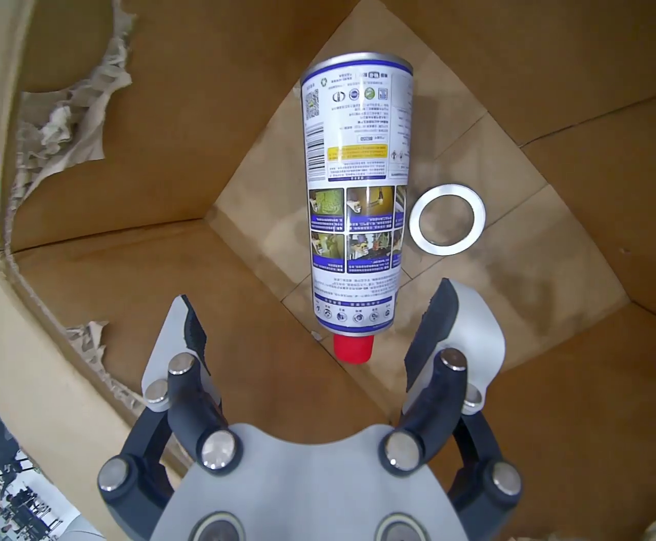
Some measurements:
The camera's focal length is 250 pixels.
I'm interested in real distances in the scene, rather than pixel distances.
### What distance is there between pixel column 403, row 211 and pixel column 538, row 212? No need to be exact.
10 cm

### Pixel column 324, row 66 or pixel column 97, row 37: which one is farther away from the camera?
Pixel column 324, row 66

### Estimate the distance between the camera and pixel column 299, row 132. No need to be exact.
20 cm

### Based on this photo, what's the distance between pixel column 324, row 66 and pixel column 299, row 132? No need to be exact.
8 cm

